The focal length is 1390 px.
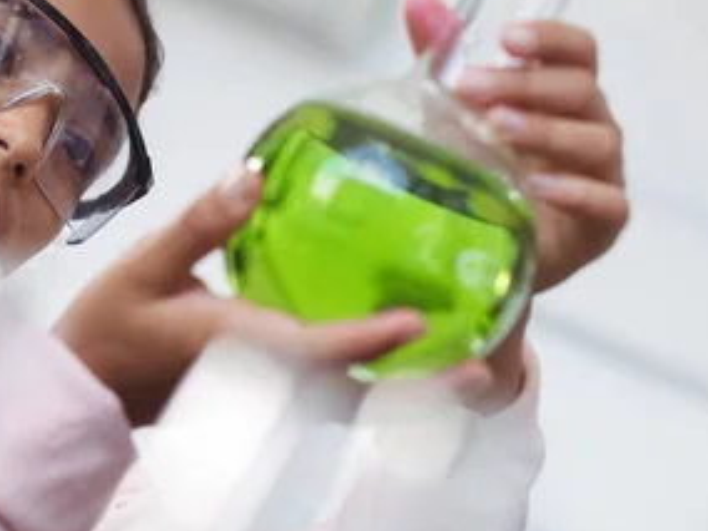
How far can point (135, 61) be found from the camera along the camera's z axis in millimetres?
393

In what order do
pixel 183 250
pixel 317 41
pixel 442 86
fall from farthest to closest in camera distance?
pixel 317 41, pixel 442 86, pixel 183 250

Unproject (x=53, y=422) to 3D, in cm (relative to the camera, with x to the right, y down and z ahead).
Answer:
(-6, 3, 29)

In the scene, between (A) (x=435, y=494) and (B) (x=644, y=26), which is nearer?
(A) (x=435, y=494)

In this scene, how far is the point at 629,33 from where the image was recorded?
107 cm

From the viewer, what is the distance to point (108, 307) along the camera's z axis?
0.99 feet

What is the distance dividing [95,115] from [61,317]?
0.08 meters

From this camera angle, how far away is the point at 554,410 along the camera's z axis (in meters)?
0.82

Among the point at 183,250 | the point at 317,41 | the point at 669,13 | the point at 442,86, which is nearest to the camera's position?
the point at 183,250

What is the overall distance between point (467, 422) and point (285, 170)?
0.10 m

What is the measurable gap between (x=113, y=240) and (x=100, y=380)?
2.9 inches

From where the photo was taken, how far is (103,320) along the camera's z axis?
30cm

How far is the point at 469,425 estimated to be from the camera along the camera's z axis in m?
0.37

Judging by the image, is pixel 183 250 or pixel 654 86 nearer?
pixel 183 250

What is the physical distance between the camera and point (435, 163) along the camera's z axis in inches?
12.6

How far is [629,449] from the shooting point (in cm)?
97

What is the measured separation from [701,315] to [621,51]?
250 millimetres

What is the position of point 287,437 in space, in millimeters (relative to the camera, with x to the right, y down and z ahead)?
(-16, 41, 335)

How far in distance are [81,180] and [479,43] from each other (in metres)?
0.11

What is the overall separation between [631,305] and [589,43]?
73 cm

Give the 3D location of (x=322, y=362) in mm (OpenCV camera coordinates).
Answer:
(-6, 20, 282)

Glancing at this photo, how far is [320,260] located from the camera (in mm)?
294

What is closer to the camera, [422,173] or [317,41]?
[422,173]
